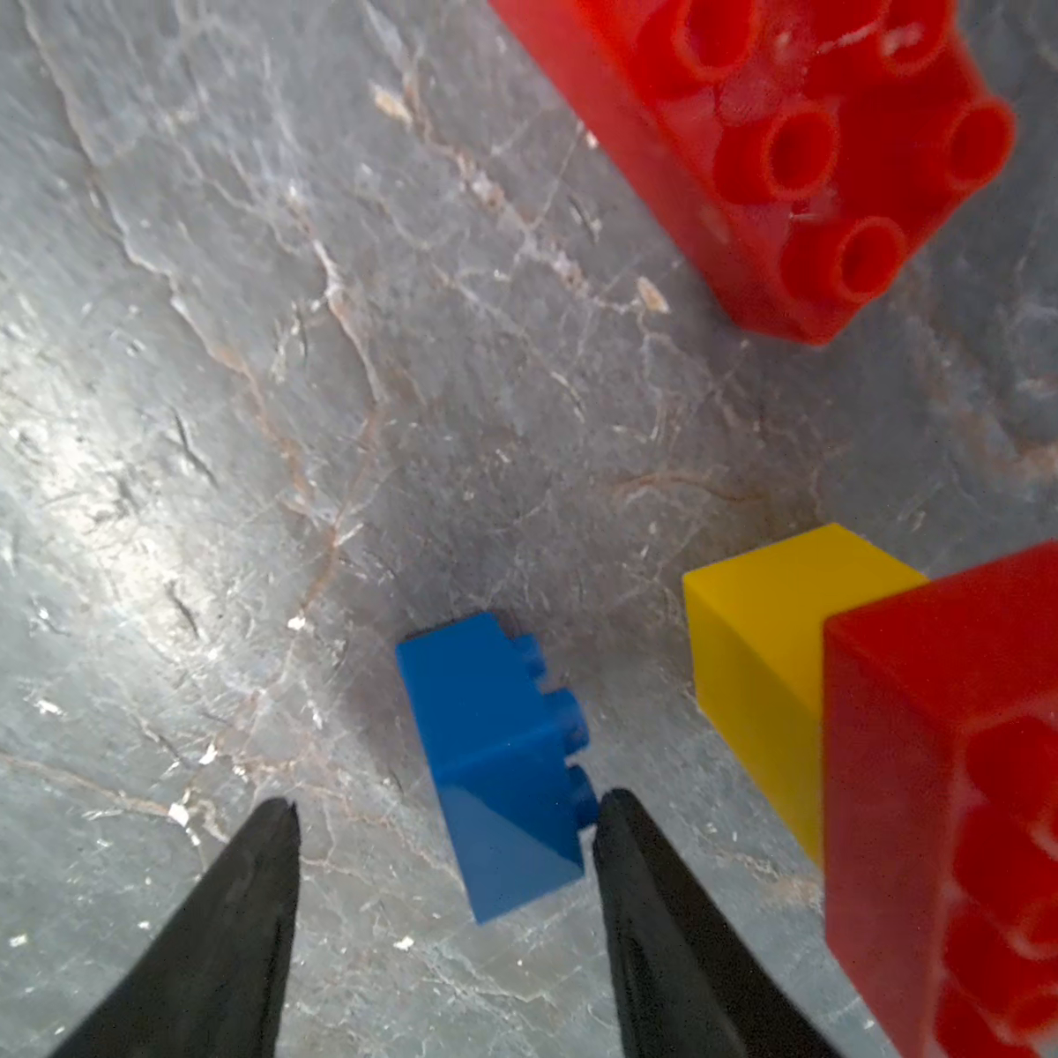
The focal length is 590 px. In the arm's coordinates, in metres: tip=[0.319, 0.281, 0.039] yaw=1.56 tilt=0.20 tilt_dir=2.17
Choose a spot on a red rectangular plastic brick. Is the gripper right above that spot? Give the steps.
Red rectangular plastic brick: at (802, 130)
Where the gripper would land: (449, 849)
Offset right in the image ≈ 0.041 m
Offset up in the image ≈ 0.096 m
Image right, in the arm's axes = (cos(yaw), sin(yaw)) = (cos(1.56), sin(1.56)) = (0.011, 1.000)
Image up, in the arm's axes = (-sin(yaw), cos(yaw)) = (-1.000, 0.011)
Move = offset right × image right + offset up × image up = 0.041 × (0.011, 1.000) + 0.096 × (-1.000, 0.011) = (-0.096, 0.042) m
Target = tip + move = (0.319, 0.281) + (-0.096, 0.042) = (0.223, 0.323) m
Distance to move = √((-0.096)² + 0.042²) = 0.105 m
Lined up (within 0.02 m)? 0.105 ≥ 0.02, so no
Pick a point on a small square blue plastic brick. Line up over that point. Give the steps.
Small square blue plastic brick: at (502, 733)
Where the gripper would land: (449, 849)
Offset right in the image ≈ 0.008 m
Offset up in the image ≈ 0.021 m
Image right, in the arm's axes = (cos(yaw), sin(yaw)) = (cos(1.56), sin(1.56)) = (0.011, 1.000)
Image up, in the arm's axes = (-sin(yaw), cos(yaw)) = (-1.000, 0.011)
Move = offset right × image right + offset up × image up = 0.008 × (0.011, 1.000) + 0.021 × (-1.000, 0.011) = (-0.021, 0.008) m
Target = tip + move = (0.319, 0.281) + (-0.021, 0.008) = (0.298, 0.289) m
Distance to move = √((-0.021)² + 0.008²) = 0.022 m
Lined up before moving (within 0.02 m)? 0.022 ≥ 0.02, so no
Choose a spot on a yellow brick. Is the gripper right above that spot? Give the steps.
Yellow brick: at (761, 600)
Where the gripper would land: (449, 849)
Offset right in the image ≈ 0.056 m
Offset up in the image ≈ 0.033 m
Image right, in the arm's axes = (cos(yaw), sin(yaw)) = (cos(1.56), sin(1.56)) = (0.011, 1.000)
Image up, in the arm's axes = (-sin(yaw), cos(yaw)) = (-1.000, 0.011)
Move = offset right × image right + offset up × image up = 0.056 × (0.011, 1.000) + 0.033 × (-1.000, 0.011) = (-0.032, 0.056) m
Target = tip + move = (0.319, 0.281) + (-0.032, 0.056) = (0.287, 0.337) m
Distance to move = √((-0.032)² + 0.056²) = 0.064 m
Lined up (within 0.02 m)? 0.064 ≥ 0.02, so no
